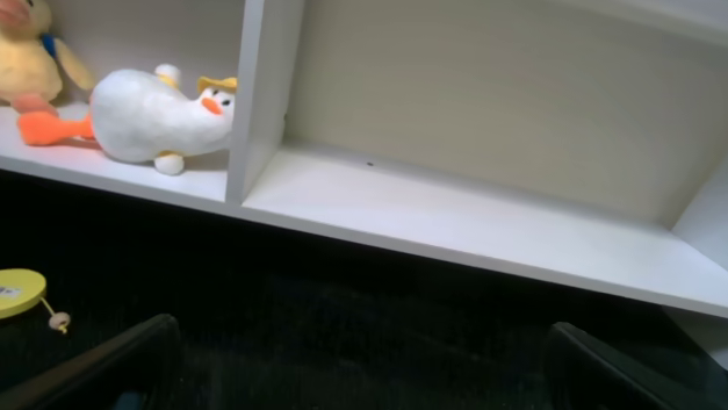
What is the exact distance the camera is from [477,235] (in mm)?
352

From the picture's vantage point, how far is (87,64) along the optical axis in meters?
0.428

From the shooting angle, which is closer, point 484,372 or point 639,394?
point 639,394

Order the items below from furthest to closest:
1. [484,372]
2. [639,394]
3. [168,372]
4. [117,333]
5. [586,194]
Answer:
[586,194] → [484,372] → [117,333] → [168,372] → [639,394]

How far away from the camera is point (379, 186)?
15.84 inches

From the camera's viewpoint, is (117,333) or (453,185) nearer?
(117,333)

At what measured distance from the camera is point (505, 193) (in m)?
0.475

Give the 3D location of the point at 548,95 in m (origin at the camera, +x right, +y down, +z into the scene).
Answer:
(0.217, -0.128, 0.446)

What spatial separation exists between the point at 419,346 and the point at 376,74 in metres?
0.295

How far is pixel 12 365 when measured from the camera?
0.771ft

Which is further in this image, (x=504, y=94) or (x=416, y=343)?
(x=504, y=94)

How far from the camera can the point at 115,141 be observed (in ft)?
0.981

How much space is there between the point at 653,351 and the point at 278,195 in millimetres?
417

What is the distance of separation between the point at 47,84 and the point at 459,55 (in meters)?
0.423

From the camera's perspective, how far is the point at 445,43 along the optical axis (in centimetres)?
42.2

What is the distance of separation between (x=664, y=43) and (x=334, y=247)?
430mm

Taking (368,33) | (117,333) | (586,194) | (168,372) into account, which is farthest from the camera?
(586,194)

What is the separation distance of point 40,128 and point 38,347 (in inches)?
6.80

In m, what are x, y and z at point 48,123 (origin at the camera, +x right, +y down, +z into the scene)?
(-0.259, -0.067, 0.309)

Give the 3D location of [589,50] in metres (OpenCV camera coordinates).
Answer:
(0.251, -0.172, 0.423)

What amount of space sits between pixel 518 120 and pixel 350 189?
235 millimetres

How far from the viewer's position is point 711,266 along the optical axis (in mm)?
423

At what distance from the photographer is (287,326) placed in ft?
1.030
